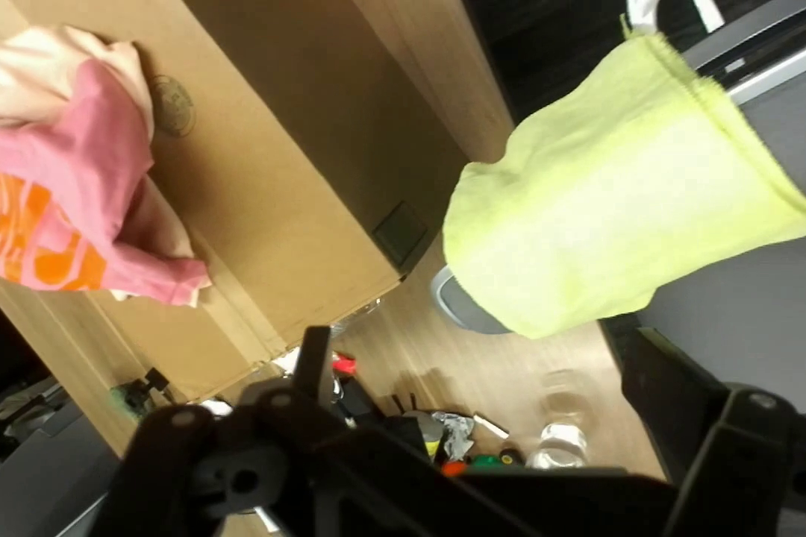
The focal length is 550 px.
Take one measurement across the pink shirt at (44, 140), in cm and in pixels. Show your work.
Real size ≈ 21.8 cm
Edges: (12, 37), (92, 290)
Apparent size = √((92 − 12)² + (290 − 37)²) = 265 px
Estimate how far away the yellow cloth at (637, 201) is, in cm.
26.7
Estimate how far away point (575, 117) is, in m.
0.317
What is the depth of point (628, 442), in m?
0.765
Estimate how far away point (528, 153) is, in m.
0.330
